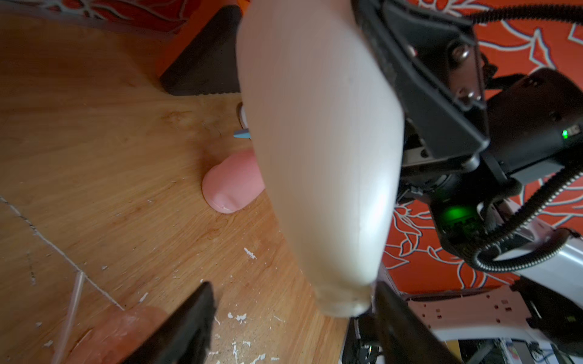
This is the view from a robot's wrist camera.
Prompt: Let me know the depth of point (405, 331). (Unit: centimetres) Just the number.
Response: 6.7

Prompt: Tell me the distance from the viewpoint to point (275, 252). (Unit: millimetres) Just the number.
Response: 412

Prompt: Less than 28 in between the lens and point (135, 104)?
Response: yes

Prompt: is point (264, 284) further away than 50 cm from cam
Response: no

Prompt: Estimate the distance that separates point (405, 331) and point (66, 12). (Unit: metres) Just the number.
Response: 0.512

